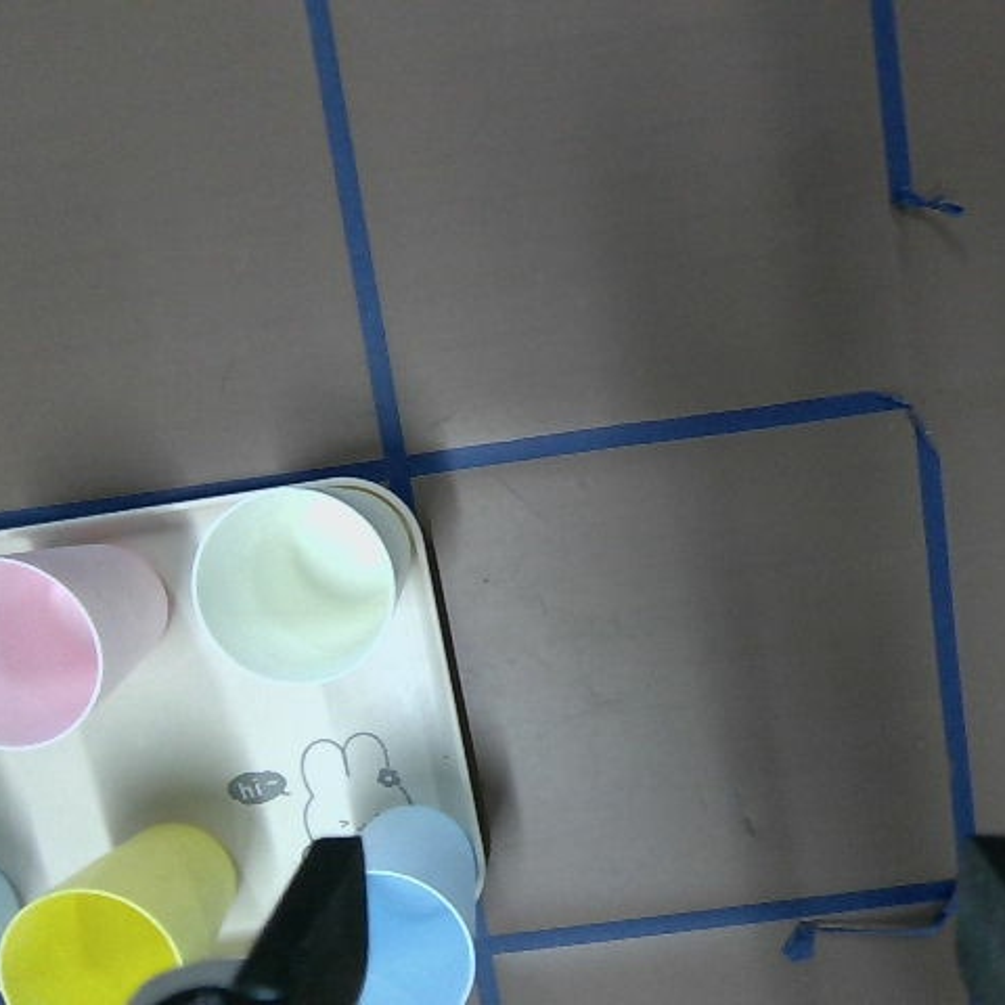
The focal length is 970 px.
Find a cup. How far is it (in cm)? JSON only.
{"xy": [30, 637], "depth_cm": 42.7}
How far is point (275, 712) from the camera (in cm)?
46.2
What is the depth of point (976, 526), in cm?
44.5
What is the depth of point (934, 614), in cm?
45.1
